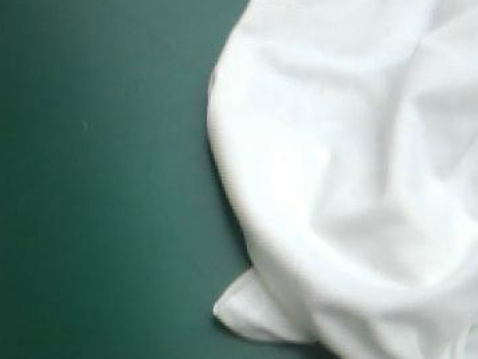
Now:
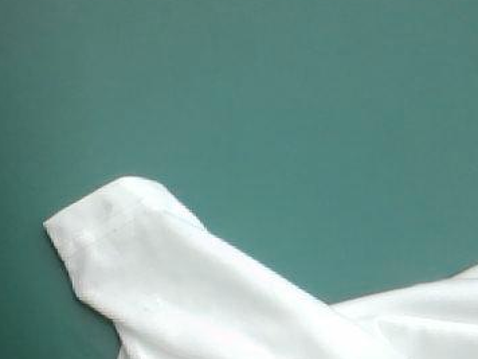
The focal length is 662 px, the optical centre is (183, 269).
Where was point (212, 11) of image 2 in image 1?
out of view
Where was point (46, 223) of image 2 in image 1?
out of view
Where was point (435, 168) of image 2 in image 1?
out of view
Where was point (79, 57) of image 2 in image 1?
out of view
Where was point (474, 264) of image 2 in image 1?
out of view
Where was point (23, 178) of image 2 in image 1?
out of view
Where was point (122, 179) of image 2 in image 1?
out of view
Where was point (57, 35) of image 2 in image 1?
out of view
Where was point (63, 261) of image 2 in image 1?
out of view
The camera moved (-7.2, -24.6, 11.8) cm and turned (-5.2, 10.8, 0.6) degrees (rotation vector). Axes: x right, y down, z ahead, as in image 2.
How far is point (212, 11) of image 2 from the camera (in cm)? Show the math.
Match in image 1: out of view, so can't triangulate
Depth by eye ≈ 35.1 cm
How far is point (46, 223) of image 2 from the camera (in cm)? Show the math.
Match in image 1: out of view, so can't triangulate
Depth by eye ≈ 31.1 cm
